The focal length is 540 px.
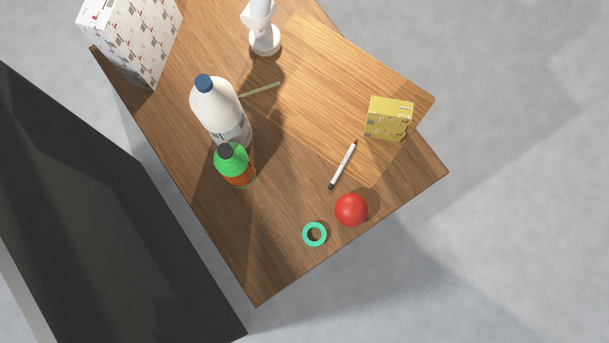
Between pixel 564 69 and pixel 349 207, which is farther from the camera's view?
pixel 564 69

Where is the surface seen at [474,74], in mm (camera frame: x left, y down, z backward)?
(-660, -377, -2081)

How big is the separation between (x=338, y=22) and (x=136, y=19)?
3.965 feet

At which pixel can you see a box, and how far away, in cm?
[388,118], 107.5 cm

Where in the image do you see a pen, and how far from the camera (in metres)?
(259, 89), 1.246 metres

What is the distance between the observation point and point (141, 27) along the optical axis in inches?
43.77

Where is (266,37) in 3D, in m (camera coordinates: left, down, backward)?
(0.087, -0.304, -1.211)

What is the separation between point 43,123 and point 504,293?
156.0 cm

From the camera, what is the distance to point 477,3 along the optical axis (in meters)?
2.150

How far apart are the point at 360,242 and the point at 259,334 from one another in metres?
0.486

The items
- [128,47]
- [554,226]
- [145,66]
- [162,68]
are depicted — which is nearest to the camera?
[128,47]

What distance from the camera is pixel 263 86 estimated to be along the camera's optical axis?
1248mm

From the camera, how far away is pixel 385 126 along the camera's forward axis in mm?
1122

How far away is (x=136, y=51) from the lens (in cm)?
112.1

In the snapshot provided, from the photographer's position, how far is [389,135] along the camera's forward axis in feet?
3.851

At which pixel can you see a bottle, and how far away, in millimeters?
[234,165], 1053 millimeters

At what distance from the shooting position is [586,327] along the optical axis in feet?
6.068

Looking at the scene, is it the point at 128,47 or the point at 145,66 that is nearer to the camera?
the point at 128,47

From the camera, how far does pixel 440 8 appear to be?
2152 mm

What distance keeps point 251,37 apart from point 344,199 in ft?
1.457
